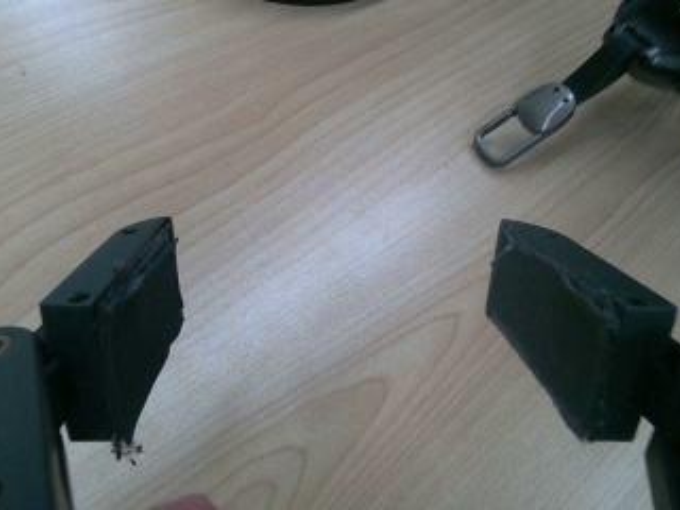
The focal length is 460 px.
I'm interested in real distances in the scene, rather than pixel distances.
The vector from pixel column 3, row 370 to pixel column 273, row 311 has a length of 10.7 cm.
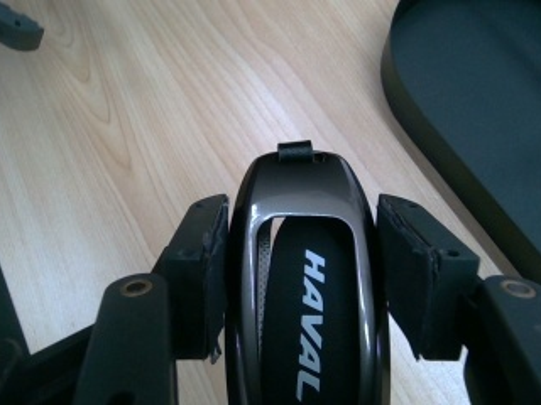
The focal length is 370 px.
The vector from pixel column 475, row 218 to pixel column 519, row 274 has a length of 3.8 cm.
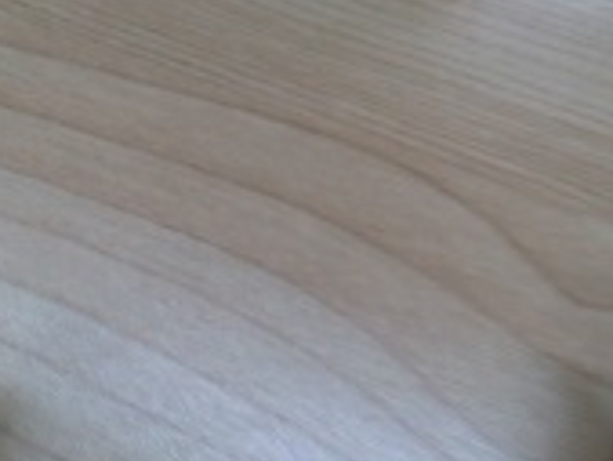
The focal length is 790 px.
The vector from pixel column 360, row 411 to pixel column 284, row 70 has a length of 5.8 cm.
